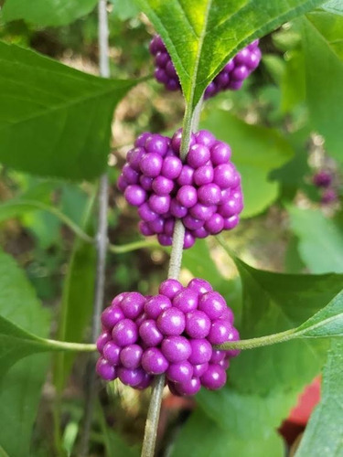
The green leaf at (77,299) is how far from the camera? Reply in plain English.
The distance from the camera to the green leaf at (77,299) is 26.1 centimeters.
Work out how far the purple berry at (176,348) is from the camera's viewpoint. Reply in plain English.
The distance between the lens and the purple berry at (176,348) is 16.0 centimeters.
